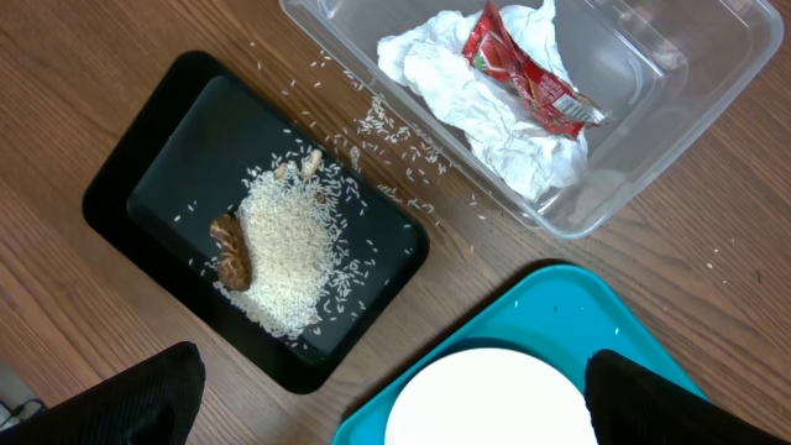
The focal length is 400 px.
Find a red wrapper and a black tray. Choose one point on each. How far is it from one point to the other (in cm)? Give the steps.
Red wrapper: at (561, 109), depth ≈ 30.0 cm
Black tray: at (204, 134), depth ≈ 37.5 cm
Difference across the image ≈ 30.5 cm
Depth difference = 37.5 − 30.0 = 7.5 cm
Distance = √(difference across the image² + depth difference²) = √(30.5² + 7.5²) = 31.4 cm
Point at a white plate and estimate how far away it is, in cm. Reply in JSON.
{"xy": [487, 396], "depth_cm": 36.1}
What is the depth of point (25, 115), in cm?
39.4
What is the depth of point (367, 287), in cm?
37.1
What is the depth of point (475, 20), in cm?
32.5
